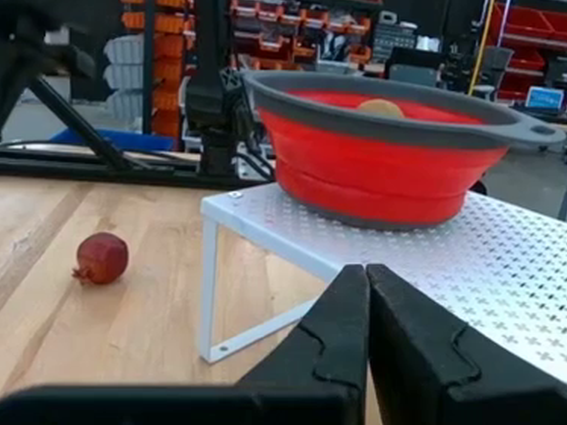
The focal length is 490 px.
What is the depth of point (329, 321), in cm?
7.6
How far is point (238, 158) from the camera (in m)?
0.790
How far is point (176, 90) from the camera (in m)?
2.582
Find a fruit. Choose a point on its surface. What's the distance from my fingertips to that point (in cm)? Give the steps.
Where the fingertips would meet: at (362, 283), depth: about 10.9 cm
Fruit: at (102, 251), depth: about 45.9 cm
Ahead = object depth - fingertip depth = 45.9 - 10.9 = 35.0 cm
Right of the fingertips: about -21.0 cm
Down from the fingertips: about 3.0 cm
Straight-line distance = sqrt(ahead^2 + right^2 + down^2) = sqrt(35.0^2 + (-21.0)^2 + 3.0^2) = 40.9 cm
